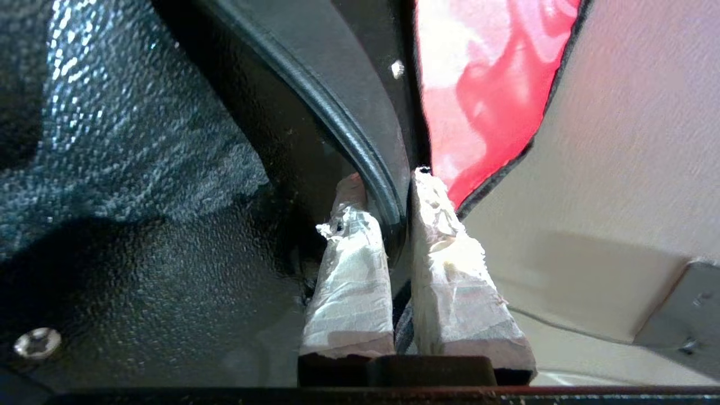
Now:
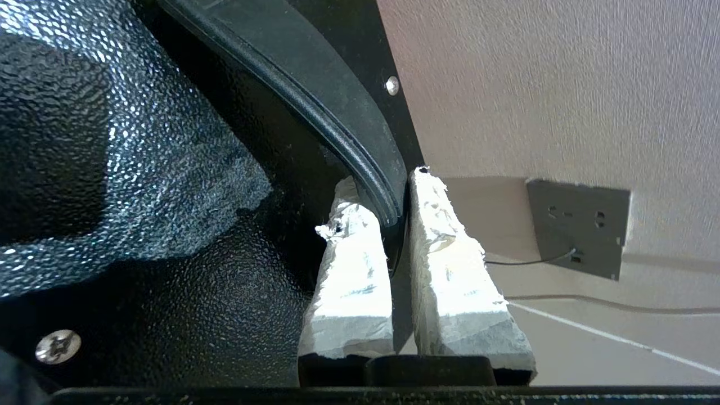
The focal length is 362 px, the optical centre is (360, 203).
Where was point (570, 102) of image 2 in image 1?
out of view
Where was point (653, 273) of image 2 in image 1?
out of view
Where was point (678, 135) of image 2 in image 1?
out of view
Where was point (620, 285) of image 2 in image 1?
out of view
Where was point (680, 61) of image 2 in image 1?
out of view
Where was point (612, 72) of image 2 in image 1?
out of view
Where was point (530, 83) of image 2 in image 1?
out of view
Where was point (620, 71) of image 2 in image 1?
out of view
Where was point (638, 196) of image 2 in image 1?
out of view
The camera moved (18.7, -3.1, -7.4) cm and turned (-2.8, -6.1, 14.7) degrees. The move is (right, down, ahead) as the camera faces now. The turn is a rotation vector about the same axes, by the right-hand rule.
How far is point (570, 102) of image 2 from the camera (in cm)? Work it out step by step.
Same point in image 1: out of view, so can't triangulate
Estimated depth ≈ 27.1 cm
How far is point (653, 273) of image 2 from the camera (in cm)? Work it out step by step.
Same point in image 1: out of view, so can't triangulate
Estimated depth ≈ 38.8 cm
